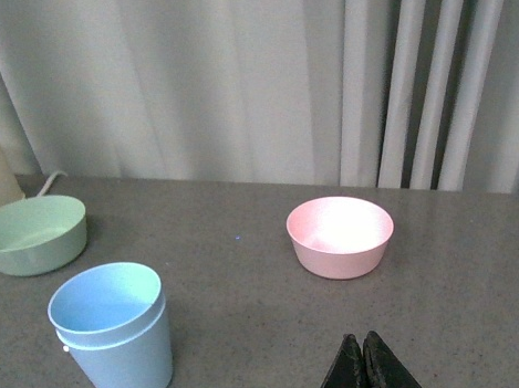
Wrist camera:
What's the pink bowl at <340, 234>'s width, in centimeters?
Answer:
Maybe 11.0 cm.
Between the mint-green bowl at <32, 247> and the pink bowl at <340, 234>, what's the distance, in centimeters?
Answer:
It's about 33.8 cm.
Looking at this photo, what's the depth of the pink bowl at <340, 234>, in centimeters?
Answer:
Roughly 54.4 cm from the viewpoint.
